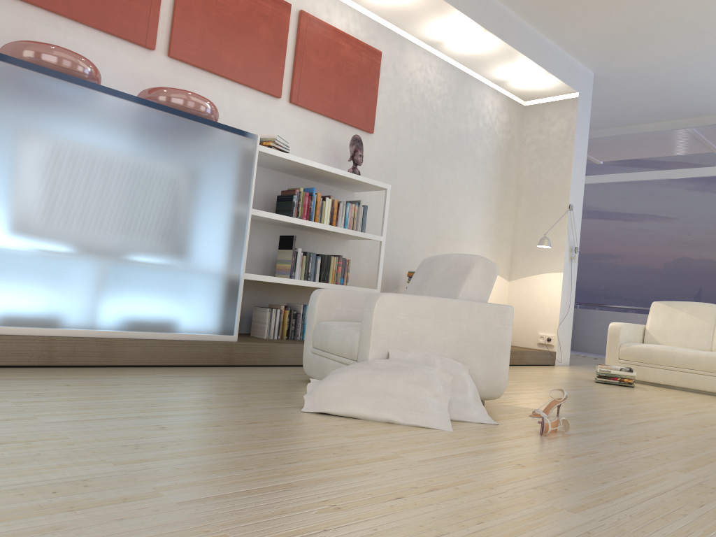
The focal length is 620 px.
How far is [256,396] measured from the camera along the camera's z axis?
304cm

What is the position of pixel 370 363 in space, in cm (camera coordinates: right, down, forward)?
(6, 45, 297)

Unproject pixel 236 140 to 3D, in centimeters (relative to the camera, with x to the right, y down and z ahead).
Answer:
(-79, -84, 406)

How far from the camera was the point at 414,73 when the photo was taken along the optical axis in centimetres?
633

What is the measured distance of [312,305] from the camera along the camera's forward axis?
149 inches

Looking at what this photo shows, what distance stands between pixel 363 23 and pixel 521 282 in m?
3.62

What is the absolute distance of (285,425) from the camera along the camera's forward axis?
8.03 ft

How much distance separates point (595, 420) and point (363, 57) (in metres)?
3.86

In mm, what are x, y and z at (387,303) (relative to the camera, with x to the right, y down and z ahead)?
(143, 170, 3054)

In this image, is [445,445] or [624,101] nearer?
[445,445]

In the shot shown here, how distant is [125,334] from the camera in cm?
358

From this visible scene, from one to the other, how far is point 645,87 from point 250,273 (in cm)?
585

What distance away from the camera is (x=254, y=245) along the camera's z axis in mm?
5014

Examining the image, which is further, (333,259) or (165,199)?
(333,259)

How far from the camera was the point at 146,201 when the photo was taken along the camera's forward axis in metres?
3.64

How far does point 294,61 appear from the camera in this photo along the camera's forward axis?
5.21m

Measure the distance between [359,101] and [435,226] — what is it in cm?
165

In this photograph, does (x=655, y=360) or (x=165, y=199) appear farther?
(x=655, y=360)

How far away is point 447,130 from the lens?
6.75m

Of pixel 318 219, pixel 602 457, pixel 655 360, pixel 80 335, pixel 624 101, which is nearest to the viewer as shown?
pixel 602 457

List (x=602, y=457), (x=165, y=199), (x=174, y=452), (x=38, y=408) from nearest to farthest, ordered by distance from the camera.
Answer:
(x=174, y=452) → (x=38, y=408) → (x=602, y=457) → (x=165, y=199)

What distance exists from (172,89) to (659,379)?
4.94m

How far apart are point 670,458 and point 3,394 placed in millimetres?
2734
